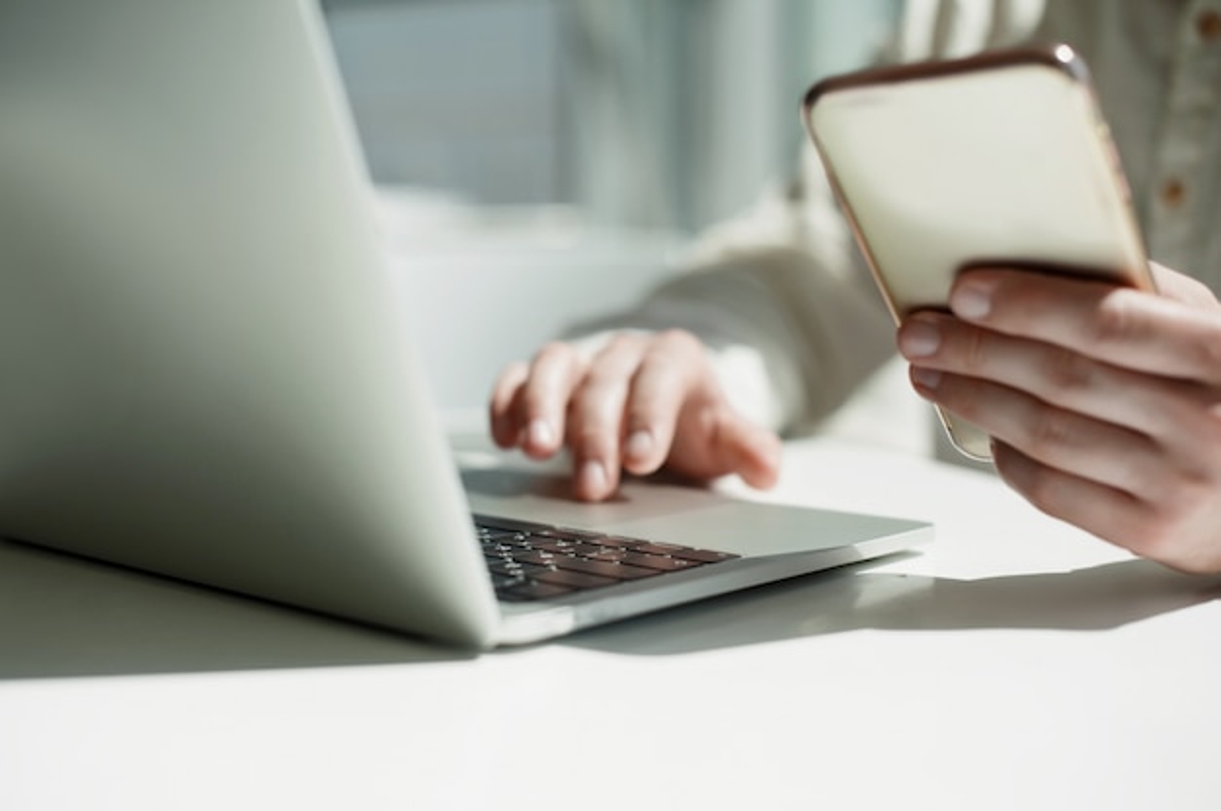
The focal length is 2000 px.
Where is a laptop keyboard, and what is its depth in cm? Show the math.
Pixel: (574, 558)
Endpoints: (484, 556), (736, 556)
Span in pixels = 736 − 484 = 252 px
Actual span ≈ 8.2 cm
Depth = focal length × actual span ÷ span in pixels = 2000 × 8.2 ÷ 252 = 65.1 cm
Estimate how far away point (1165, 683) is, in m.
0.567
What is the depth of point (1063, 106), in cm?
58.3
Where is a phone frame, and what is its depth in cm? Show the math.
Pixel: (958, 67)
Endpoints: (939, 63), (989, 457)
Span in pixels = √((989 − 939)² + (457 − 63)²) = 397 px
Actual span ≈ 12.1 cm
Depth = focal length × actual span ÷ span in pixels = 2000 × 12.1 ÷ 397 = 61.0 cm
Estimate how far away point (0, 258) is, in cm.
67.4
